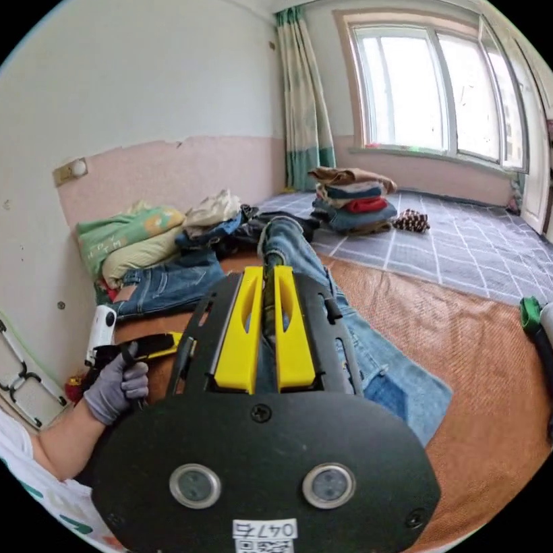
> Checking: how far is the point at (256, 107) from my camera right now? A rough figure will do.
197 centimeters.
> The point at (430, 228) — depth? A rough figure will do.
120 centimeters.
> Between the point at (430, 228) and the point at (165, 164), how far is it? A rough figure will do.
234 centimeters.
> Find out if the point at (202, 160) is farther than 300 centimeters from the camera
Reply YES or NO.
NO.
